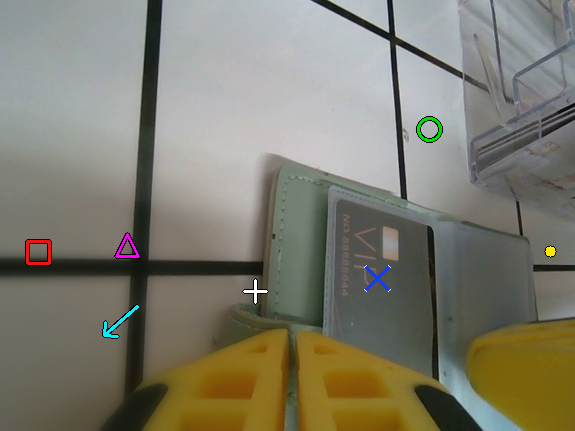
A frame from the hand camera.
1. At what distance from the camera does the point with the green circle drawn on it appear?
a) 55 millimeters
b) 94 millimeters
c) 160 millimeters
c) 160 millimeters
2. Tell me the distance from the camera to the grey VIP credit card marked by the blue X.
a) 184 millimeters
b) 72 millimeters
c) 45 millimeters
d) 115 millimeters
d) 115 millimeters
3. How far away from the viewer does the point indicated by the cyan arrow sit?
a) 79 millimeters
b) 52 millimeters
a) 79 millimeters
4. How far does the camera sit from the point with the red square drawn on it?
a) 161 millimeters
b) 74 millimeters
b) 74 millimeters
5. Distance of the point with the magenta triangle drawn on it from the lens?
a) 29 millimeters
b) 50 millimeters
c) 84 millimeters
c) 84 millimeters
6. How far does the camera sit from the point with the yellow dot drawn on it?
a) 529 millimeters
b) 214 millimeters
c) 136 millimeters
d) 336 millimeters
b) 214 millimeters
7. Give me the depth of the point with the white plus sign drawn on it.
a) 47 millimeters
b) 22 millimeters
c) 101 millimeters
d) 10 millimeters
c) 101 millimeters
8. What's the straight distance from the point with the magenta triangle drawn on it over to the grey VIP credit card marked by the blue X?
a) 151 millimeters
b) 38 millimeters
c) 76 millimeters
c) 76 millimeters
